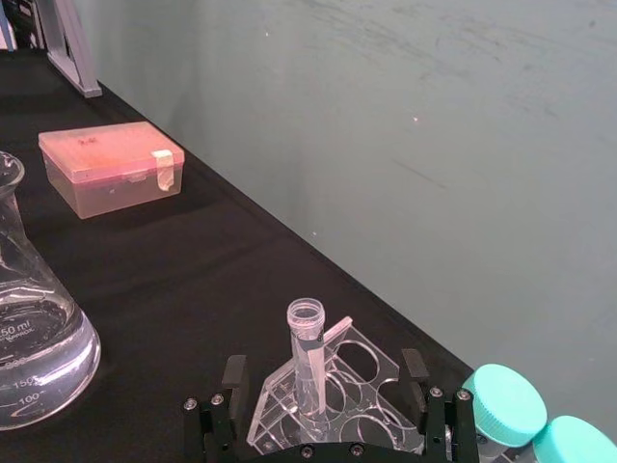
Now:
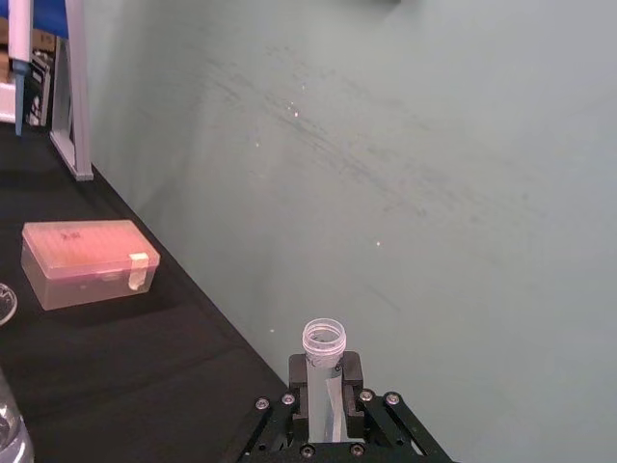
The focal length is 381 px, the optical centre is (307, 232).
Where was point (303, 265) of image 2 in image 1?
[336, 159]
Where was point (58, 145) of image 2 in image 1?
[58, 64]
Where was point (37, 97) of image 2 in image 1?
[32, 34]
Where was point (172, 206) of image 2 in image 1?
[192, 125]
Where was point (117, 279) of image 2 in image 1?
[144, 179]
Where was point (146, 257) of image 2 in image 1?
[169, 153]
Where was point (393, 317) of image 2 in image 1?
[440, 197]
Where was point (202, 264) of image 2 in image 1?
[234, 179]
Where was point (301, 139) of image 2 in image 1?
[314, 16]
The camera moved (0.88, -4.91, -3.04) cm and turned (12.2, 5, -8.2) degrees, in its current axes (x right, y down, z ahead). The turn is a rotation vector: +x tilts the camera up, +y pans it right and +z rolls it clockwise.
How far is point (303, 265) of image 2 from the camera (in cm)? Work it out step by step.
Same point in image 1: (336, 159)
Lens distortion: small
With the camera's turn undone = (336, 159) rotated by (-12.2, -5, 8.2) degrees = (307, 243)
Parallax in y = 243 - 265 = -22 px
Pixels from centre = 243 - 232 = 11 px
Depth = (focal length * move down - pixels from centre * move ahead) / parallax = (381 * (-4.91) - 11 * (-3.04)) / (-22) = (-1870.71 - (-33.44)) / (-22) = -1837.27 / (-22) = 83.5 cm
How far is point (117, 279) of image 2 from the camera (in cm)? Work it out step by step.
Same point in image 1: (144, 179)
Lens distortion: small
With the camera's turn undone = (144, 179) rotated by (-12.2, -5, 8.2) degrees = (109, 234)
Parallax in y = 234 - 279 = -45 px
Pixels from centre = 234 - 232 = 2 px
Depth = (focal length * move down - pixels from centre * move ahead) / parallax = (381 * (-4.91) - 2 * (-3.04)) / (-45) = (-1870.71 - (-6.08)) / (-45) = -1864.63 / (-45) = 41.4 cm
